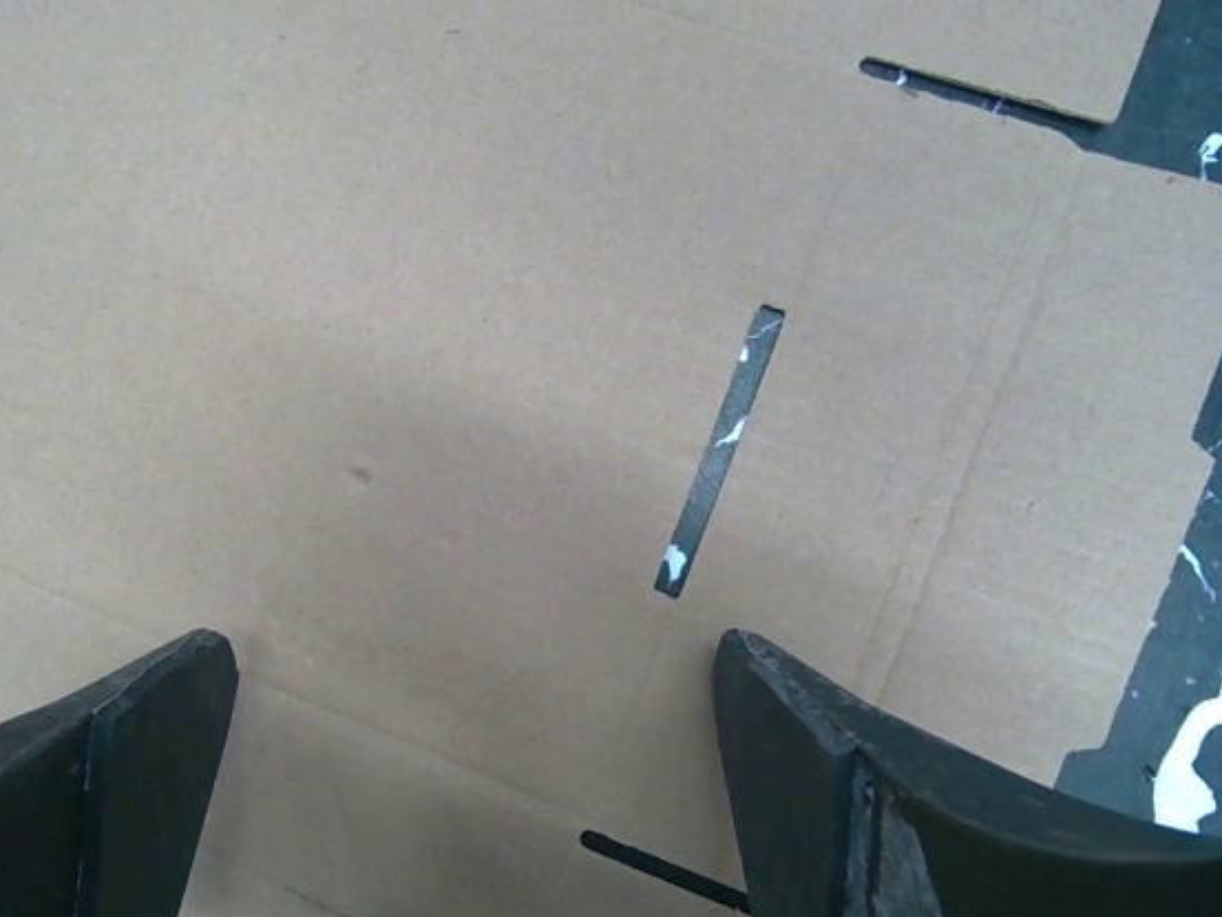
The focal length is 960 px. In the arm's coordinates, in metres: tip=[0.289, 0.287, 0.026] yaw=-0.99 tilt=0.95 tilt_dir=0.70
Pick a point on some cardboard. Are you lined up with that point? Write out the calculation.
Cardboard: at (206, 314)
Where the gripper would land if lowered vertically: (479, 649)
Offset right in the picture ≈ -0.048 m
Offset up in the picture ≈ 0.059 m
Picture right, in the arm's axes = (cos(yaw), sin(yaw)) = (cos(-0.99), sin(-0.99)) = (0.549, -0.836)
Picture up, in the arm's axes = (-sin(yaw), cos(yaw)) = (0.836, 0.549)
Move = offset right × picture right + offset up × picture up = -0.048 × (0.549, -0.836) + 0.059 × (0.836, 0.549) = (0.023, 0.073) m
Goal = tip + move = (0.289, 0.287) + (0.023, 0.073) = (0.312, 0.360) m
Length of the move = √(0.023² + 0.073²) = 0.077 m
Lined up (within 0.02 m)? 0.077 ≥ 0.02, so no
